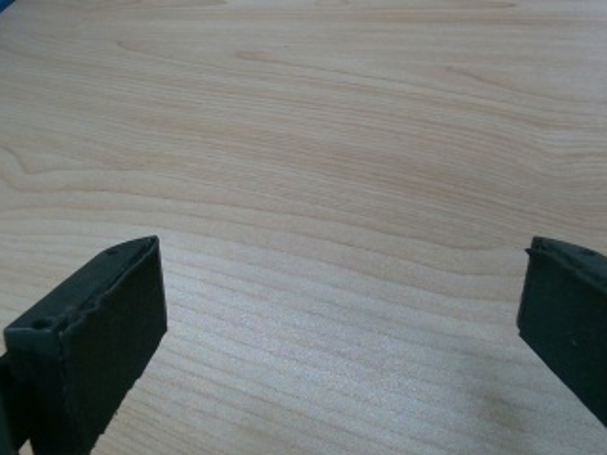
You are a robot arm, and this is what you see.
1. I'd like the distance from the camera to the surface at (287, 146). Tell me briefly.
That's 0.187 m.
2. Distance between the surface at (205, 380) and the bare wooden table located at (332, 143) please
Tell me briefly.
Somewhere around 0.110 m.
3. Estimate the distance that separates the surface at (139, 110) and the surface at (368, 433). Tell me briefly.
Close to 0.192 m.
